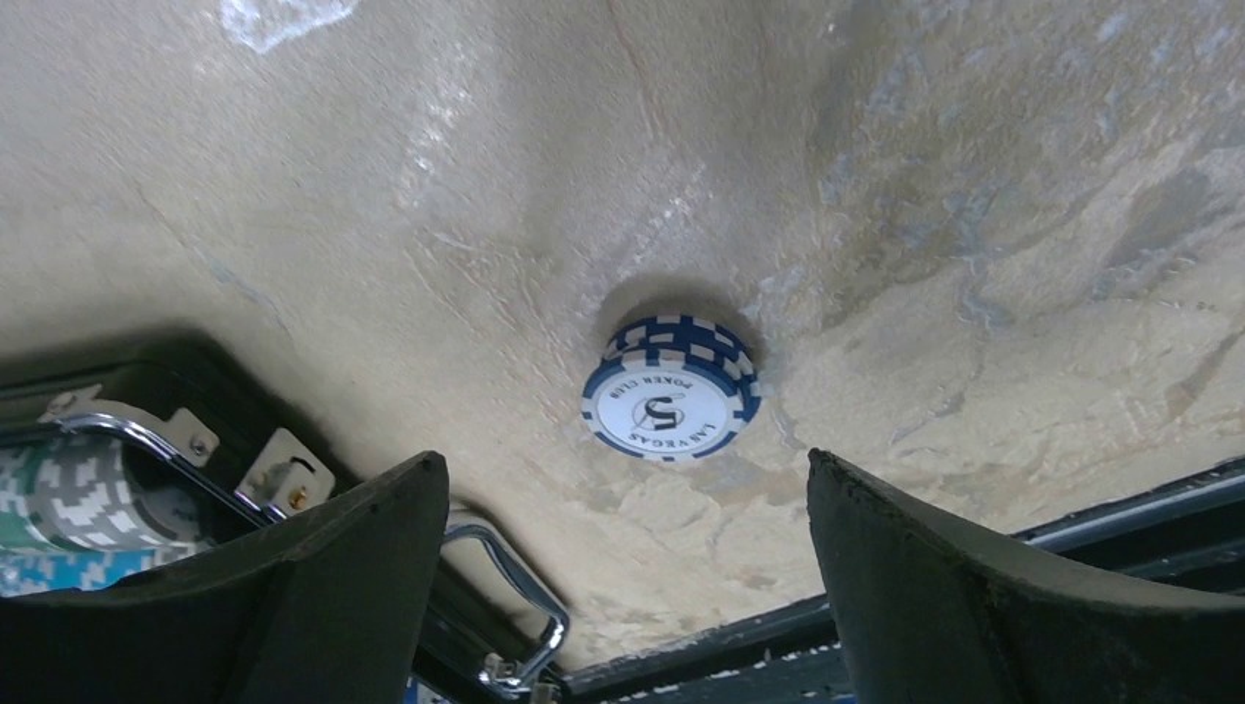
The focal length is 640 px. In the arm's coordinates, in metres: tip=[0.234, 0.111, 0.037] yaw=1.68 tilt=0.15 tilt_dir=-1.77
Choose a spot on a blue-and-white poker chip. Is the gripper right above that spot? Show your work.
Blue-and-white poker chip: pixel (671, 399)
Going straight down, the gripper lands at: (635, 423)
Gap right in the image: about 0.008 m
Gap up in the image: about 0.009 m
Image right, in the arm's axes = (cos(yaw), sin(yaw)) = (cos(1.68), sin(1.68)) = (-0.109, 0.994)
Image up, in the arm's axes = (-sin(yaw), cos(yaw)) = (-0.994, -0.109)
Move = gap right * image right + gap up * image up = 0.008 * (-0.109, 0.994) + 0.009 * (-0.994, -0.109) = (-0.010, 0.007) m
Goal = tip + move = (0.234, 0.111) + (-0.010, 0.007) = (0.224, 0.118) m
Distance to move = sqrt((-0.010)^2 + 0.007^2) = 0.012 m
Lined up (within 0.02 m)? 0.012 < 0.02, so yes
